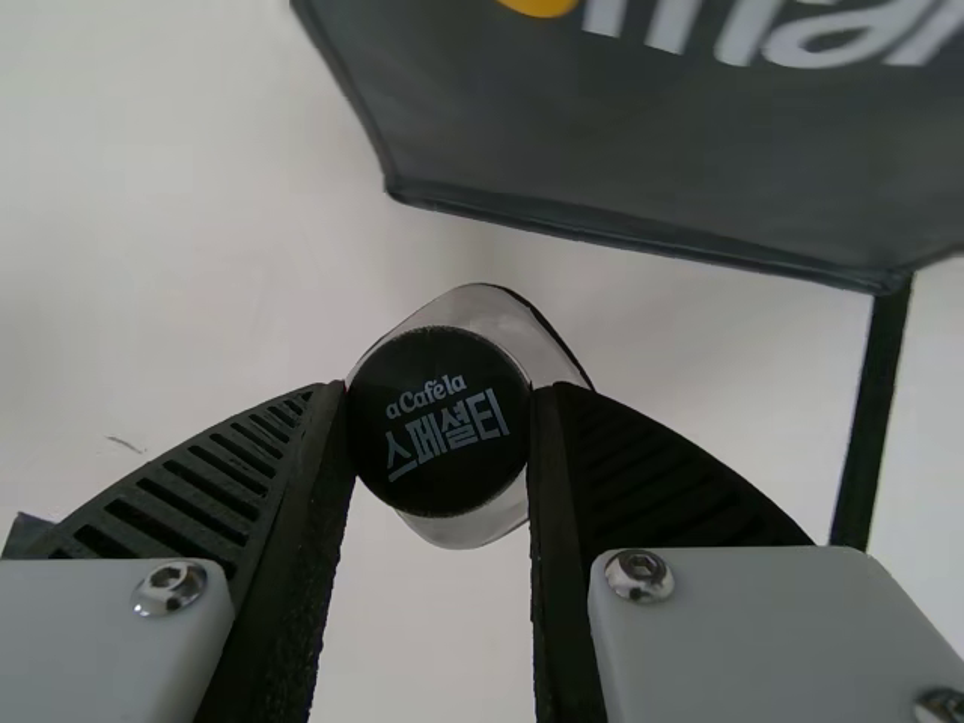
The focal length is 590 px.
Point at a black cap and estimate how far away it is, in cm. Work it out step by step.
Pixel: (437, 398)
Edges: (438, 327), (438, 515)
Size in pixels = 515 - 327 = 188 px
Actual size ≈ 3.6 cm
Depth = focal length · actual size / size in pixels = 590 · 3.6 / 188 = 11.3 cm
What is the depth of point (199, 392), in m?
0.351
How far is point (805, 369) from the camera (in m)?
0.324
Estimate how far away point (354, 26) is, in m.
0.207
